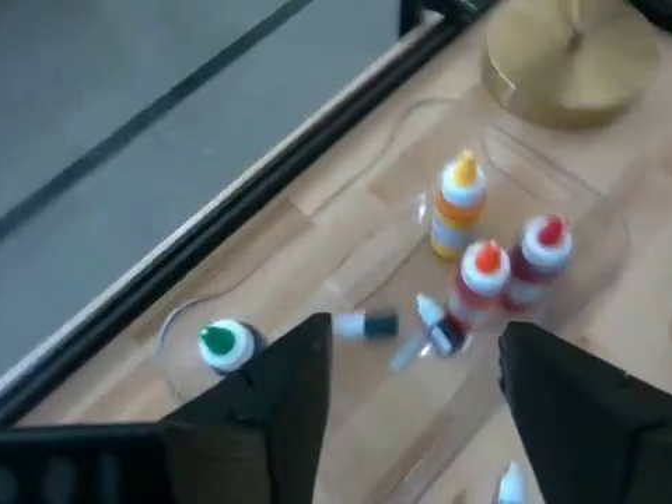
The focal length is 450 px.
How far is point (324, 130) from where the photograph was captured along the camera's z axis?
1.509 feet

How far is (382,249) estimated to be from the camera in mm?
402

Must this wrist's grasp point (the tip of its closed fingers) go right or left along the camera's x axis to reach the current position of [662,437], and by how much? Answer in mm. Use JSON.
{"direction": "right", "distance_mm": 20}

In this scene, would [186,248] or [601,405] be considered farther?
[186,248]

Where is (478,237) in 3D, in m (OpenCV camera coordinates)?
(0.128, -0.013, 0.398)

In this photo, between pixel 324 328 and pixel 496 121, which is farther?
pixel 496 121

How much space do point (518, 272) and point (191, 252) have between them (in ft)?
0.90

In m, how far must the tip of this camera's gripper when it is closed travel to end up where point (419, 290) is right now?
0.28

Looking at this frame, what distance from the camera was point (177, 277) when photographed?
41.1 centimetres

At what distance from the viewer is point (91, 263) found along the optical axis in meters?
1.48

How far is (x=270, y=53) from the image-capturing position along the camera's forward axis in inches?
71.42

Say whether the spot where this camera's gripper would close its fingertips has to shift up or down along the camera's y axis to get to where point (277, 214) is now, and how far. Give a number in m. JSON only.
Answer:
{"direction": "up", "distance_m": 0.055}

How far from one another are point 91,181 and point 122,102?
35.6cm

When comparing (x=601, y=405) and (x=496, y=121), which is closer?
(x=601, y=405)

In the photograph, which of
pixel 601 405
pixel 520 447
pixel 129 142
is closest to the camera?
pixel 601 405

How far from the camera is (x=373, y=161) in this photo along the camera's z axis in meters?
0.45

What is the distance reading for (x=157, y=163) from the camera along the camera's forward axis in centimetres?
163.1

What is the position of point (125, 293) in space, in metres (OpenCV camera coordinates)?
(-0.177, 0.035, 0.401)

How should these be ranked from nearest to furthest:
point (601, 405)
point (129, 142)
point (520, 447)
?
point (601, 405) → point (520, 447) → point (129, 142)

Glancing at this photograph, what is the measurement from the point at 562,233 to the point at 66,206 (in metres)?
1.69

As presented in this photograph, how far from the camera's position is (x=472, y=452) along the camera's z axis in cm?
31.7

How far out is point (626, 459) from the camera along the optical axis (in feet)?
0.19

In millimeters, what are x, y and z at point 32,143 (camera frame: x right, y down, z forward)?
(-1089, -391, 1742)

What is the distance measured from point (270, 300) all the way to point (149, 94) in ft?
5.47

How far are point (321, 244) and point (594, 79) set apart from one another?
1.058ft

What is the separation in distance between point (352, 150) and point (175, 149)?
1347 millimetres

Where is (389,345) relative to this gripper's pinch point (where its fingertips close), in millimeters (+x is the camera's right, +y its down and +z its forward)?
(23, 55, 254)
